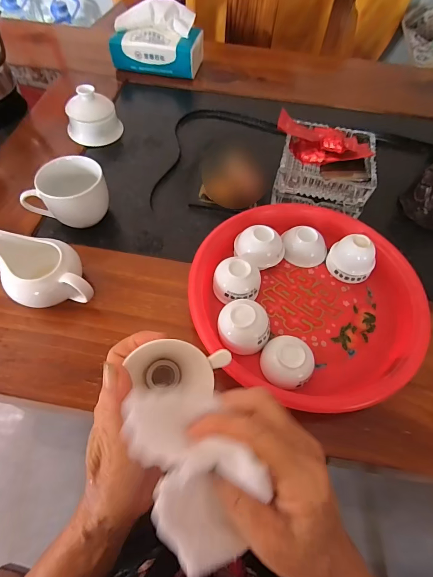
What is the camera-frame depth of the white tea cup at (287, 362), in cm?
33.1
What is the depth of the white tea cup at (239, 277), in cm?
37.8
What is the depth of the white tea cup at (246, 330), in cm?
34.2
